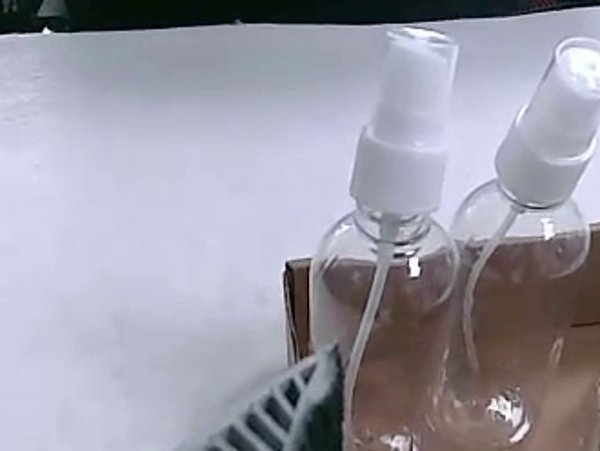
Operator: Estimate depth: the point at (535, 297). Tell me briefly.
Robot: Seen from the camera, the point at (535, 297) lies at a depth of 9.5 inches.
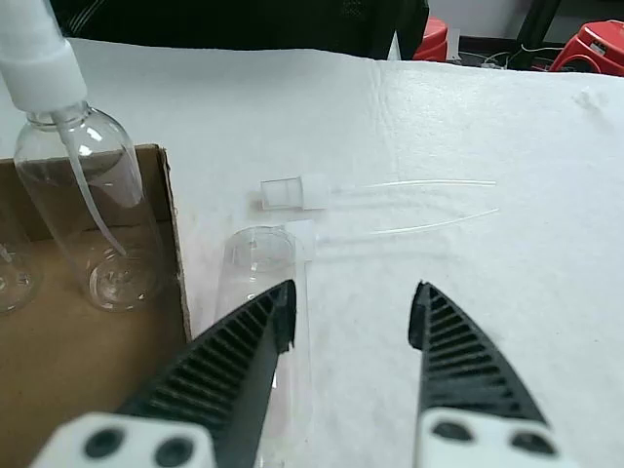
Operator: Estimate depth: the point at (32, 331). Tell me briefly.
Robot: Seen from the camera, the point at (32, 331) lies at a depth of 8.1 inches.
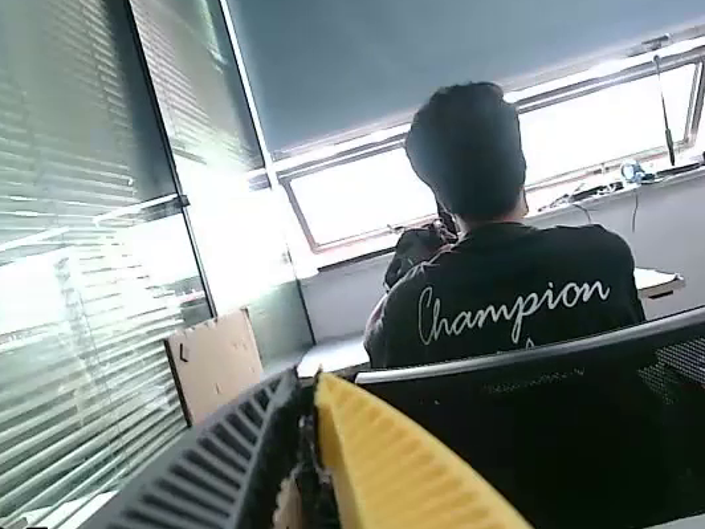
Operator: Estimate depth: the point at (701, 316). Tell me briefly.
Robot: Seen from the camera, the point at (701, 316) lies at a depth of 23.5 inches.
